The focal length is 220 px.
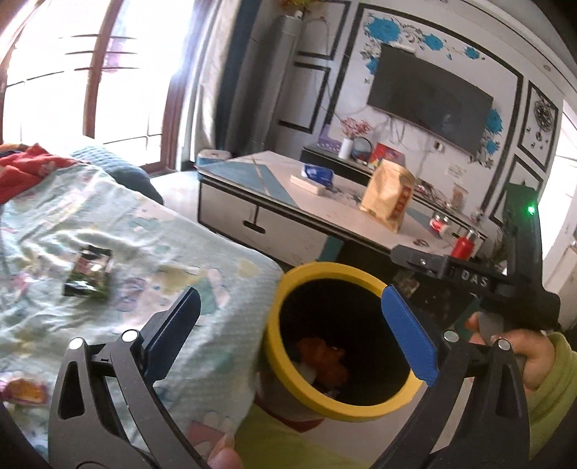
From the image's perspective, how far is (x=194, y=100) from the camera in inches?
61.85

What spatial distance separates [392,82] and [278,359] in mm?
2360

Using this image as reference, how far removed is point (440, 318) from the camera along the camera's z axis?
0.738m

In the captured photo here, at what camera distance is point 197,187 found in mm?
1736

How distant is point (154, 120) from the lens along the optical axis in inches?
59.99

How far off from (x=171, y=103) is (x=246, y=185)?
1460mm

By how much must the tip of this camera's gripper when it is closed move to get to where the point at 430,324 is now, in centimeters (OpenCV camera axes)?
(5.8, 0.4, -5.9)

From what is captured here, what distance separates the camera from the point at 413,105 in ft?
5.405

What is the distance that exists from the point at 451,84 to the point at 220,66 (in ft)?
7.031

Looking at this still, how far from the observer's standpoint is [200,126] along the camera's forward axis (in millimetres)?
1710

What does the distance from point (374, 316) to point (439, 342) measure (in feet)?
1.184

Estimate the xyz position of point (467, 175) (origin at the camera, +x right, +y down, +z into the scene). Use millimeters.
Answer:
(1817, -557, 1666)

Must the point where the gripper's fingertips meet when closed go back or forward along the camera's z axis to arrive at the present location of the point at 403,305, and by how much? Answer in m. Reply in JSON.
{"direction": "back", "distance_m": 0.045}

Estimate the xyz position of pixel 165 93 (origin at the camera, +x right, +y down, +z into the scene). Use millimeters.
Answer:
(-1080, -1200, 1464)

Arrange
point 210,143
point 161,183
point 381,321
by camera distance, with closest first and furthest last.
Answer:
point 381,321, point 161,183, point 210,143

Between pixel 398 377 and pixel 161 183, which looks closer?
pixel 398 377

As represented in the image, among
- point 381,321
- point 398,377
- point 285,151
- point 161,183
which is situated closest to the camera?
point 398,377

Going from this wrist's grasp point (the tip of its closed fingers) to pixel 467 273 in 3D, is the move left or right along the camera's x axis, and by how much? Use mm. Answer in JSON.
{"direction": "right", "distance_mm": 126}

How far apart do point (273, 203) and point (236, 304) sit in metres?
0.625

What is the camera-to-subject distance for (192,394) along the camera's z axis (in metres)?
0.122

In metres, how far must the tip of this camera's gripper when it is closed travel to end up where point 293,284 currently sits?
0.203

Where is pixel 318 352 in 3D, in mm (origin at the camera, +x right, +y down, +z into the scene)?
(60, 245, 396)

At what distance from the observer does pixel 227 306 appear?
206 millimetres

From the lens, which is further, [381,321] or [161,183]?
[161,183]

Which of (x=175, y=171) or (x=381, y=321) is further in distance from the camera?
(x=175, y=171)

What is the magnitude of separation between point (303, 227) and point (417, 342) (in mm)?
744

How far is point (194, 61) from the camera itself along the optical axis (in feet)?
4.535
